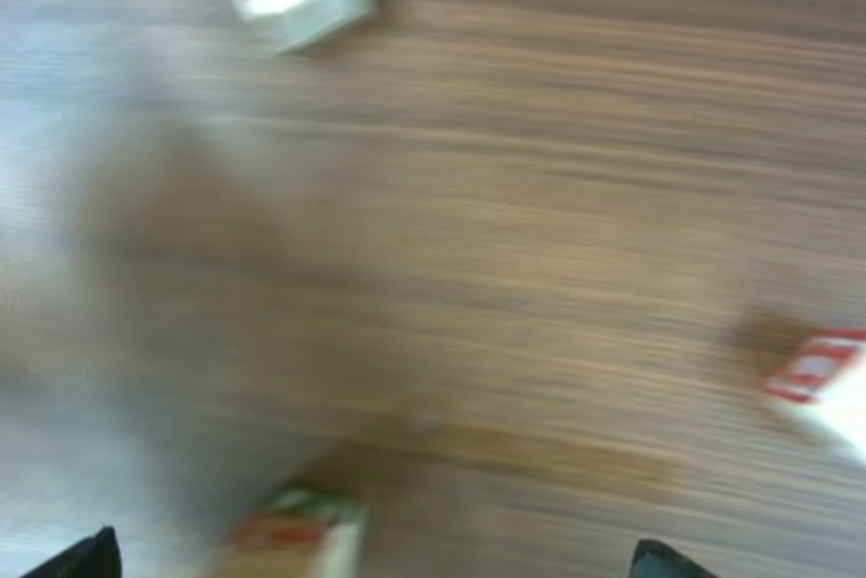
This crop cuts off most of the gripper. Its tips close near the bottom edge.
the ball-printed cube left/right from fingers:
13.9 cm right
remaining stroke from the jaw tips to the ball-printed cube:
9.0 cm
